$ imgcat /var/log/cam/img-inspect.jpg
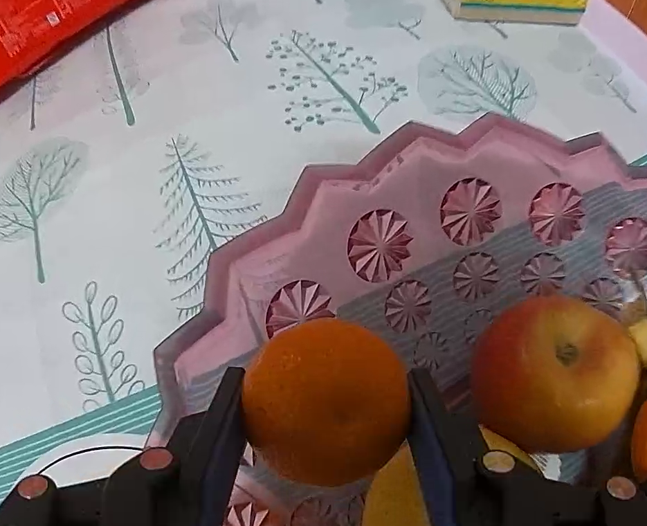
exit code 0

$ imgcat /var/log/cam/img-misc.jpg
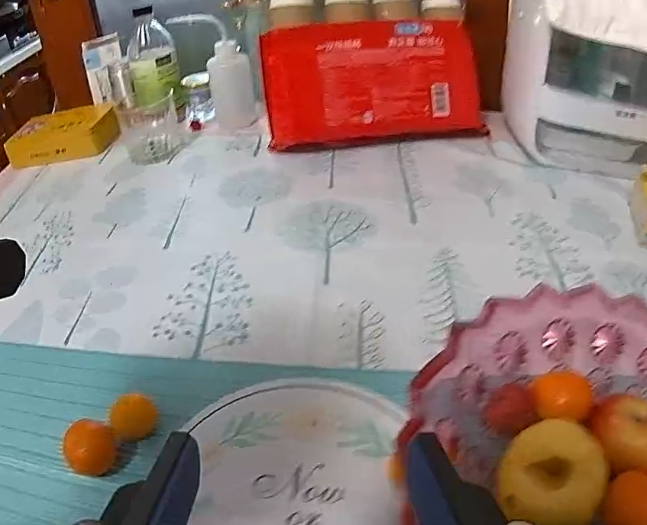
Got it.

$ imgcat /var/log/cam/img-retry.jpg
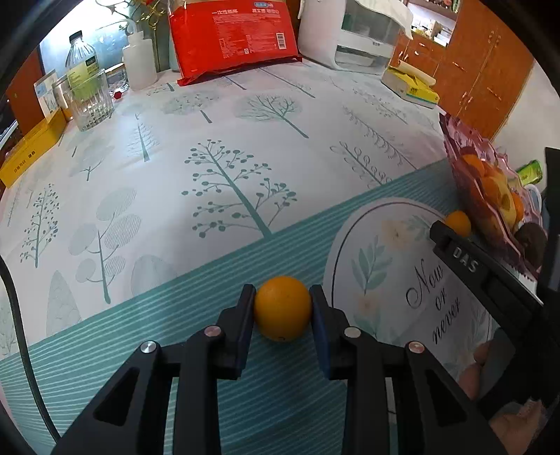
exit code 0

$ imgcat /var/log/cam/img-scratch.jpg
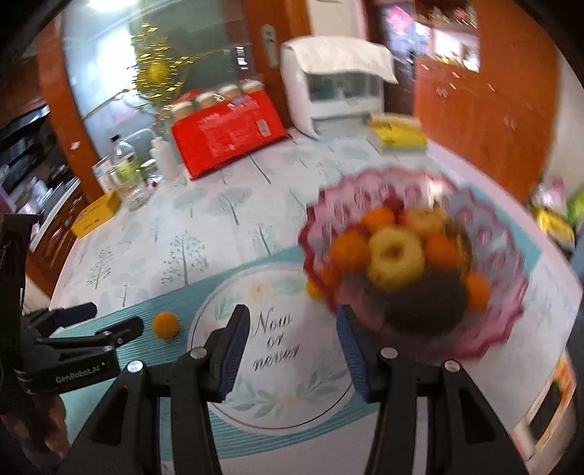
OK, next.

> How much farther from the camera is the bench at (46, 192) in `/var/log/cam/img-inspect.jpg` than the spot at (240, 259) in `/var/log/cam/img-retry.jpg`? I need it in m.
0.108 m
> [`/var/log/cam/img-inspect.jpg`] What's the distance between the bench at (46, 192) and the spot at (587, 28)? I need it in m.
0.488 m
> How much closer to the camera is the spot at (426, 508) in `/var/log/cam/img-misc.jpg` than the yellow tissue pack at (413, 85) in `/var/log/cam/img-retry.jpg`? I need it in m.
0.234 m
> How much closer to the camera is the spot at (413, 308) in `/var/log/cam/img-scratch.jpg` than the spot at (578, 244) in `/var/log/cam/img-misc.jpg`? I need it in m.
0.296 m
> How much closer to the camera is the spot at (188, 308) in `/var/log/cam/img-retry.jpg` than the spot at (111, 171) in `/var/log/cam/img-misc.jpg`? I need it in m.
0.469 m
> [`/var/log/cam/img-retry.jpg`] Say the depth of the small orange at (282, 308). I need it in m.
0.096 m
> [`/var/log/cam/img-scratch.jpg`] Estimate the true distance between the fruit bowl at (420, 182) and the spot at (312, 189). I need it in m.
0.191 m
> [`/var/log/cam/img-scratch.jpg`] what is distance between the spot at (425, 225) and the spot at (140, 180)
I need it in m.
0.612 m
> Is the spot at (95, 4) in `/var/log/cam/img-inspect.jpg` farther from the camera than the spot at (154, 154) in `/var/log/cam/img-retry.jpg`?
yes
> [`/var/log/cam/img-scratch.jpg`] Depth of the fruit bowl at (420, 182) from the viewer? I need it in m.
0.283 m
